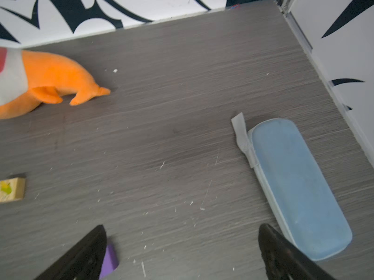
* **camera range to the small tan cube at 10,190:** 0.24 m
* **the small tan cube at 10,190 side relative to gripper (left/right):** left
